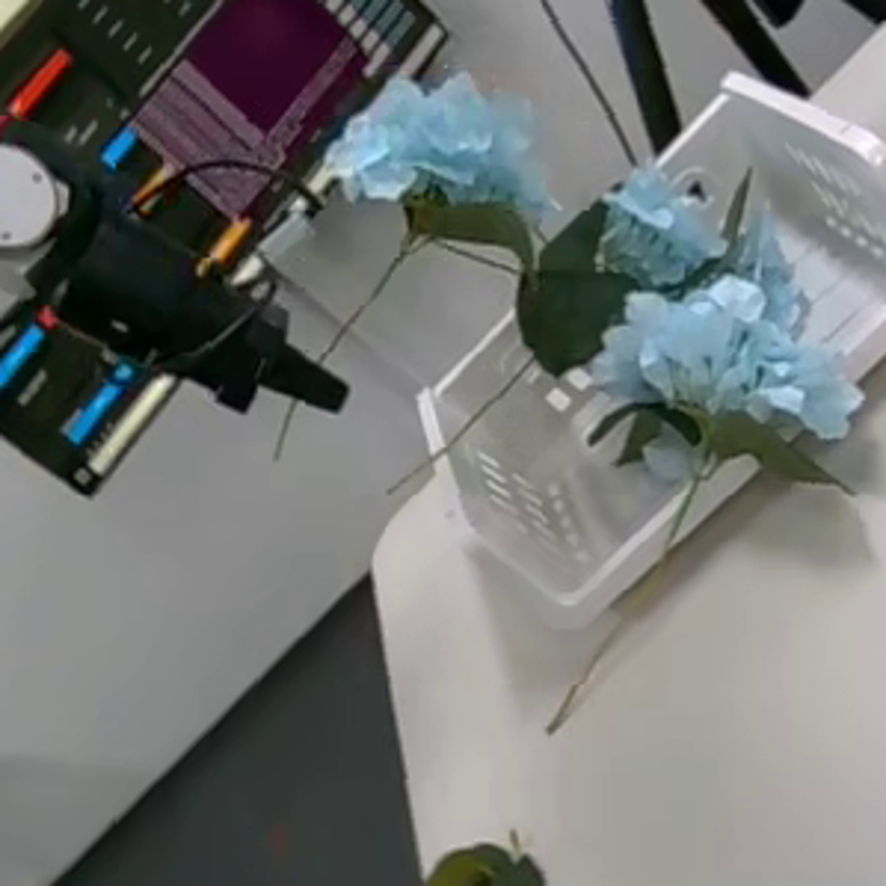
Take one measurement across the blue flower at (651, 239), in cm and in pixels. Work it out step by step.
Physical span ≈ 6.3 cm
Edges: (624, 267), (689, 202)
Apparent span = sqrt((689 - 624)^2 + (267 - 202)^2) = 92 px
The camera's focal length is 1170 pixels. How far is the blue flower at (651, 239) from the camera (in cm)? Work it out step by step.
Distance = focal length * physical span / apparent span = 1170 * 6.3 / 92 = 80.1 cm
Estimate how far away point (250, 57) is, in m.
2.07
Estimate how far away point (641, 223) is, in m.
0.80
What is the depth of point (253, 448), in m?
2.67
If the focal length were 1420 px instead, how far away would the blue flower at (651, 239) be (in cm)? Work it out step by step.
Distance = focal length * physical span / apparent span = 1420 * 6.3 / 92 = 97.2 cm
